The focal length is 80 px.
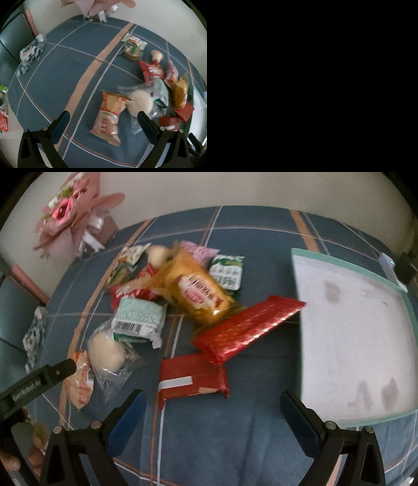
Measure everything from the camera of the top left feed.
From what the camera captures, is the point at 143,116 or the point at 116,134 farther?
the point at 116,134

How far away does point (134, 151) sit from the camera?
0.132 metres

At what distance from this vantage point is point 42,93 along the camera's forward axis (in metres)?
0.176

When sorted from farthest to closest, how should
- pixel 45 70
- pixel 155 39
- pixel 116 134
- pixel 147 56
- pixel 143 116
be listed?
1. pixel 155 39
2. pixel 147 56
3. pixel 45 70
4. pixel 116 134
5. pixel 143 116

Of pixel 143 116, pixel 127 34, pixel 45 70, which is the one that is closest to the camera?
pixel 143 116

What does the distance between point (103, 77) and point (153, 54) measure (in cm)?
18.6

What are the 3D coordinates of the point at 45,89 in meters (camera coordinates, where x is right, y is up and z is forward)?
(-0.162, -0.001, 0.181)

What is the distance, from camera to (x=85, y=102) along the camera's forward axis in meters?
0.172

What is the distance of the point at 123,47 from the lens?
0.236m

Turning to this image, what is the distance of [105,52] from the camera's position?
0.738ft

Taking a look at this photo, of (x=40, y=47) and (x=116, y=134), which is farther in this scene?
(x=40, y=47)

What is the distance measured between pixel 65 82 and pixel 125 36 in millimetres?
260

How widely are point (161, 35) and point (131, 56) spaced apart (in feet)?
1.174

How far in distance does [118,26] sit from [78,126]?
439mm

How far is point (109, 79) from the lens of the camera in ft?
0.631

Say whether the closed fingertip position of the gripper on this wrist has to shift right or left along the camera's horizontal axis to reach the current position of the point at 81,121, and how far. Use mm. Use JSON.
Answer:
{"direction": "left", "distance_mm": 46}

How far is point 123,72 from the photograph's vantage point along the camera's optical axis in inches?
7.90

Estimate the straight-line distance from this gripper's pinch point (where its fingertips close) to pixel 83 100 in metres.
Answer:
0.062

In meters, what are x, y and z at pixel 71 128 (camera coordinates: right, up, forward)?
(-0.070, -0.087, 0.151)

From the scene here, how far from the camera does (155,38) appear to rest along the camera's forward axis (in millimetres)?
280

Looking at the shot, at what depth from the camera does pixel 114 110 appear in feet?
0.412

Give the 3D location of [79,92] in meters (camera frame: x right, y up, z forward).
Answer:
(-0.055, -0.008, 0.180)

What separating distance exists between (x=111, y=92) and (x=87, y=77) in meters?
0.070

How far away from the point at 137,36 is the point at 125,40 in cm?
9.5

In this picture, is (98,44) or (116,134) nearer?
(116,134)

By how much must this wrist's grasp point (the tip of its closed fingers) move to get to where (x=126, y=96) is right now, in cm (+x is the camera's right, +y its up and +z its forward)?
(4.5, 2.0, 1.9)

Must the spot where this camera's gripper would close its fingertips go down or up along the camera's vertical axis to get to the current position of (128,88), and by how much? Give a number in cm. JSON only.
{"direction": "up", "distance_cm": 3.5}
